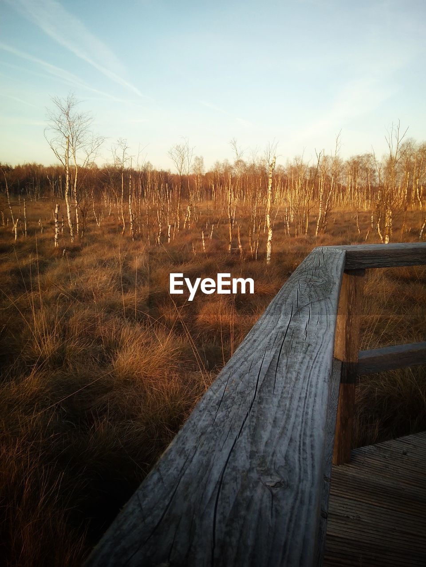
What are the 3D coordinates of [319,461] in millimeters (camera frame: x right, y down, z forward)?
(146, 244, 415)

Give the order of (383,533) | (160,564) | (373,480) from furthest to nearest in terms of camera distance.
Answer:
(373,480), (383,533), (160,564)

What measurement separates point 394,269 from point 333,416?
761 cm

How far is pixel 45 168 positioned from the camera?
111 feet

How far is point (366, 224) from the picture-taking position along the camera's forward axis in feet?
70.0

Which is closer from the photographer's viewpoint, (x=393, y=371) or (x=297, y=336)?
(x=297, y=336)

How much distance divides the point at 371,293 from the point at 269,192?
4.94 metres

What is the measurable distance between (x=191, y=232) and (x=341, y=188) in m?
26.3

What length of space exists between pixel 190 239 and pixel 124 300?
9093mm

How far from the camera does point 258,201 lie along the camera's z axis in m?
13.9

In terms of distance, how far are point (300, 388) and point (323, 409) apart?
58 millimetres

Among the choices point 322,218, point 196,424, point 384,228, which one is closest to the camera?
point 196,424

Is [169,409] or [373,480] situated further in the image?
[169,409]

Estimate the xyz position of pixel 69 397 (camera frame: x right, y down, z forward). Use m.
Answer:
(-1.41, 1.12, 2.96)

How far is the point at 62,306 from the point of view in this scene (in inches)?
197

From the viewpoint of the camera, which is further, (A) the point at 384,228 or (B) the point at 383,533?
(A) the point at 384,228

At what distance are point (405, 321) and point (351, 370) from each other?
11.9 ft

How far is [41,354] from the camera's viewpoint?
11.5ft

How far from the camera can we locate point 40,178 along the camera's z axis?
30.9m

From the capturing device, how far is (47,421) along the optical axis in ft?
8.11

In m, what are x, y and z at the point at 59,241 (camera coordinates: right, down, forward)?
(-6.29, -1.72, 12.41)

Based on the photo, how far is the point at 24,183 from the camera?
2891 centimetres

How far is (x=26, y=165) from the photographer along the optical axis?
3403 centimetres
